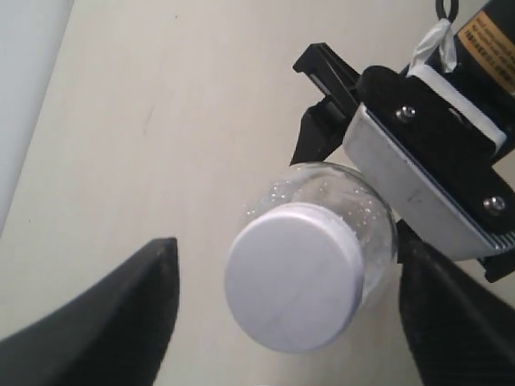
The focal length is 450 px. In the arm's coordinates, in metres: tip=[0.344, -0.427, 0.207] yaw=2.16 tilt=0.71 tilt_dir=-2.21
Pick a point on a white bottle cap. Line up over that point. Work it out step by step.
White bottle cap: at (292, 279)
Spot straight below the gripper: (306, 274)
Offset right in the image: about -0.004 m
Offset up in the image: about -0.001 m
Image right, in the arm's axes = (cos(yaw), sin(yaw)) = (cos(2.16), sin(2.16)) = (-0.556, 0.831)
Image up, in the arm's axes = (-sin(yaw), cos(yaw)) = (-0.831, -0.556)
Move = offset right * image right + offset up * image up = -0.004 * (-0.556, 0.831) + (-0.001) * (-0.831, -0.556) = (0.003, -0.003) m
Target = tip + move = (0.344, -0.427) + (0.003, -0.003) = (0.347, -0.430) m
Distance to move = sqrt(0.003^2 + (-0.003)^2) = 0.004 m
Lined up already (within 0.02 m)? 0.004 < 0.02, so yes
